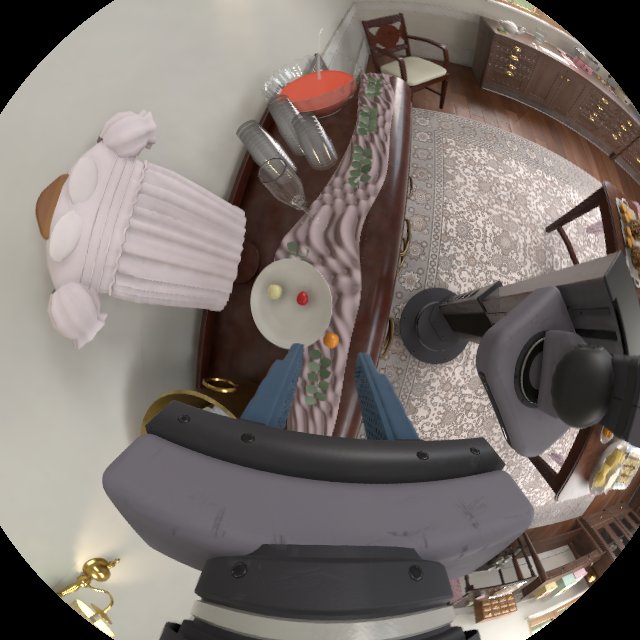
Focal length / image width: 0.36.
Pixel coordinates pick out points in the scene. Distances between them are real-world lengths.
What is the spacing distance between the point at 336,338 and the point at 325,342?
0.98 inches

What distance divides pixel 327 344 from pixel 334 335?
2.4cm

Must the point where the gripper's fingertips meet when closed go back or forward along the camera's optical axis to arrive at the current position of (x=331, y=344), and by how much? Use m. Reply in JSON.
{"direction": "forward", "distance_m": 0.276}

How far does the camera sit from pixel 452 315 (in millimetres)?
1002

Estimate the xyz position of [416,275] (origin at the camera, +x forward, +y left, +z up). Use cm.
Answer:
(135.8, -61.6, 28.4)

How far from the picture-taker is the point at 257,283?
1.674 feet

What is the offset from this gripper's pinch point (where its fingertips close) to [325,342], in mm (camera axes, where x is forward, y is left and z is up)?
(280, -3, -11)

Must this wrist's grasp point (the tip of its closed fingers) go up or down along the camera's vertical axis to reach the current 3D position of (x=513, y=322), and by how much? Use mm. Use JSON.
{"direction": "up", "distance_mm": 33}

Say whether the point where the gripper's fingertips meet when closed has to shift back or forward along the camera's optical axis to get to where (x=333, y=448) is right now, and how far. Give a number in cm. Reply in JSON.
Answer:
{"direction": "back", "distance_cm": 13.9}

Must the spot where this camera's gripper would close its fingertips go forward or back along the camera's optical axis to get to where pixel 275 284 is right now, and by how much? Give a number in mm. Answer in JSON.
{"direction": "forward", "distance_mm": 302}

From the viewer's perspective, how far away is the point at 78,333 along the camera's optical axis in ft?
0.65

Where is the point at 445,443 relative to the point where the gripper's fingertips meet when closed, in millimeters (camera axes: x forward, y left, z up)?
(-136, -39, -10)

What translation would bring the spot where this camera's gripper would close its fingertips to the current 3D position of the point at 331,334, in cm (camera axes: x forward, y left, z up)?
(28.1, -1.6, 0.6)

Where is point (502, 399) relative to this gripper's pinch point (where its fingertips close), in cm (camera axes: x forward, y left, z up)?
(6.1, -27.9, -8.9)

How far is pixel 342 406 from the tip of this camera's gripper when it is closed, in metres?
0.36

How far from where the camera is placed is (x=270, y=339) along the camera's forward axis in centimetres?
52.2

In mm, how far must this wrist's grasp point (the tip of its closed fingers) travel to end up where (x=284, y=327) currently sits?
326

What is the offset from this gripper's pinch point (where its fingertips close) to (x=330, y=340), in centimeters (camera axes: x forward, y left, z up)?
(27.5, -1.3, -0.6)

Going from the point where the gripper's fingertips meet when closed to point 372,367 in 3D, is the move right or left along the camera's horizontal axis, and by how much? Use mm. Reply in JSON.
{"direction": "right", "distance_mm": 31}

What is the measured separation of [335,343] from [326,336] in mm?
24
